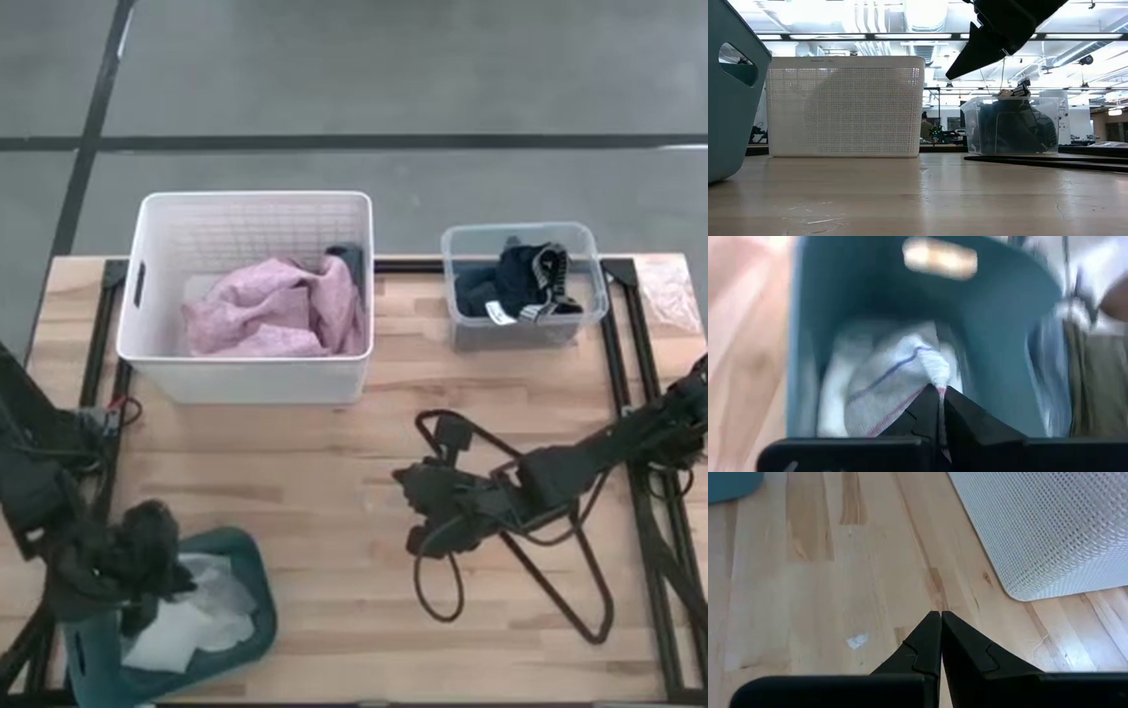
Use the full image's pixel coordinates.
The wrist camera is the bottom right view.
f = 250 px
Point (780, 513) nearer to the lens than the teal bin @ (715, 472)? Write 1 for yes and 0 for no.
0
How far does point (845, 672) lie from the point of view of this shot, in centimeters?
Approximately 20.7 cm.
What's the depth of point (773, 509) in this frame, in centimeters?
Roughly 26.4 cm from the viewpoint.
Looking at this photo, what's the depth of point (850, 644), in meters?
It's roughly 0.218 m from the lens.
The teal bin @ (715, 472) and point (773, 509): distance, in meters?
Straight line: 0.055 m.
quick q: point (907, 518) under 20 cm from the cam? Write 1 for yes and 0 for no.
0
